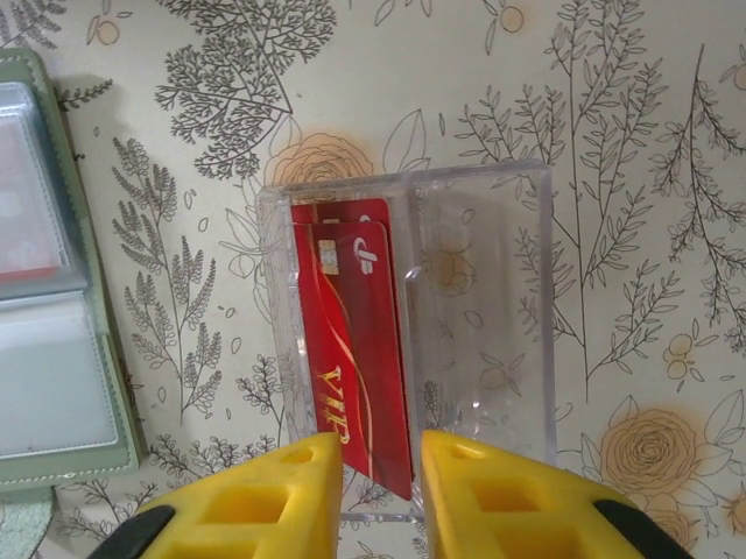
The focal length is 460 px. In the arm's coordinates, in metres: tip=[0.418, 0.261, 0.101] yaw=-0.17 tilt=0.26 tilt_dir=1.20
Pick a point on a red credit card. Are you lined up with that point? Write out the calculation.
Red credit card: pixel (347, 303)
Spot straight below the gripper: (372, 373)
Offset right in the picture ≈ -0.007 m
Offset up in the picture ≈ 0.019 m
Picture right, in the arm's axes = (cos(yaw), sin(yaw)) = (cos(-0.17), sin(-0.17)) = (0.986, -0.169)
Picture up, in the arm's axes = (-sin(yaw), cos(yaw)) = (0.169, 0.986)
Move = offset right × picture right + offset up × picture up = -0.007 × (0.986, -0.169) + 0.019 × (0.169, 0.986) = (-0.004, 0.020) m
New position = tip + move = (0.418, 0.261) + (-0.004, 0.020) = (0.414, 0.281) m
Length of the move = √((-0.004)² + 0.020²) = 0.02040 m
Lined up (within 0.02 m)? 0.02040 ≥ 0.02, so no
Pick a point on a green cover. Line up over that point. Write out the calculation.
Green cover: pixel (55, 468)
Spot straight below the gripper: (372, 373)
Offset right in the picture ≈ -0.124 m
Offset up in the picture ≈ -0.052 m
Picture right, in the arm's axes = (cos(yaw), sin(yaw)) = (cos(-0.17), sin(-0.17)) = (0.986, -0.169)
Picture up, in the arm's axes = (-sin(yaw), cos(yaw)) = (0.169, 0.986)
Move = offset right × picture right + offset up × picture up = -0.124 × (0.986, -0.169) + (-0.052) × (0.169, 0.986) = (-0.131, -0.030) m
New position = tip + move = (0.418, 0.261) + (-0.131, -0.030) = (0.287, 0.231) m
Length of the move = √((-0.131)² + (-0.030)²) = 0.134 m
Lined up before moving (within 0.02 m)? 0.134 ≥ 0.02, so no
